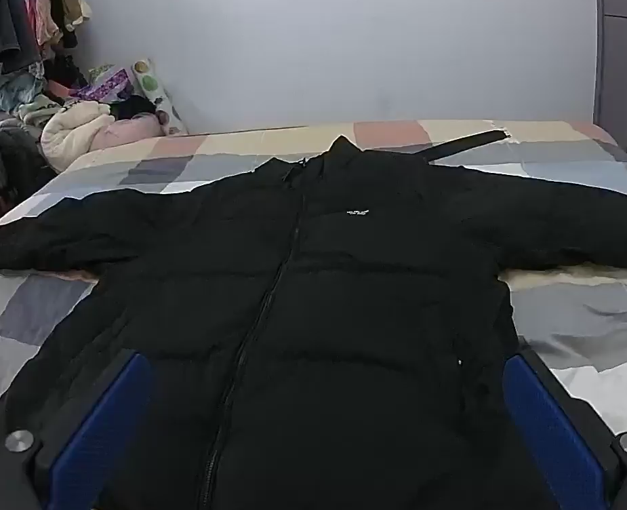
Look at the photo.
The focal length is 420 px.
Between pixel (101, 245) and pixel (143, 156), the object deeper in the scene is pixel (143, 156).
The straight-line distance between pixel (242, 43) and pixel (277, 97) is 0.351 m.
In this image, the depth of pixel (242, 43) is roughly 1.948 m.
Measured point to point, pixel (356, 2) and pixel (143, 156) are 1.285 m apart.
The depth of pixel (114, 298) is 0.542 m.
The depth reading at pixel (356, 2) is 1.734 m.
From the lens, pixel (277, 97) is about 2.084 m away.
